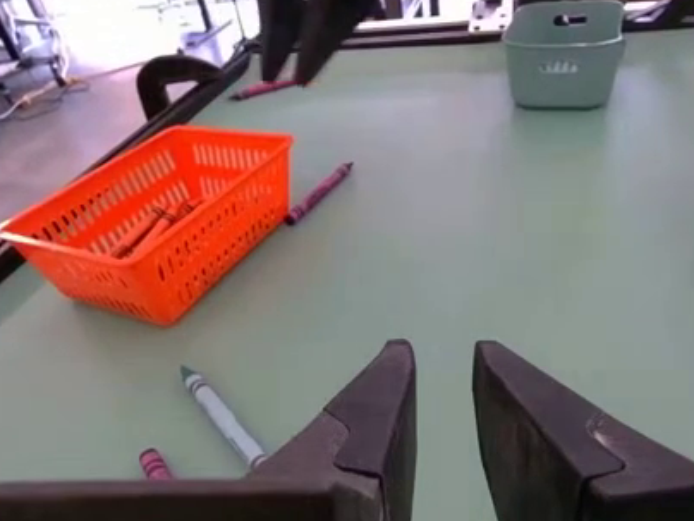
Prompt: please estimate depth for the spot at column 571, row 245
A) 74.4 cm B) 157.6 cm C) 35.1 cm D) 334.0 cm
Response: C) 35.1 cm

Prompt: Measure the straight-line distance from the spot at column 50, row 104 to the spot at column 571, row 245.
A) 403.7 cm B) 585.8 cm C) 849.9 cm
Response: A) 403.7 cm

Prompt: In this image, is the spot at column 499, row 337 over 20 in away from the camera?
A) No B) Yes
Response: A) No

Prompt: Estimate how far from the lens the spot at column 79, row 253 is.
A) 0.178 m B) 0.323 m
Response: B) 0.323 m

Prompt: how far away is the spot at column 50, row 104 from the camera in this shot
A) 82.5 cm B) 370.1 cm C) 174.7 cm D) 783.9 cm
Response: B) 370.1 cm

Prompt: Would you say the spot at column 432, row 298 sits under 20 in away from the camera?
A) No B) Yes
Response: B) Yes

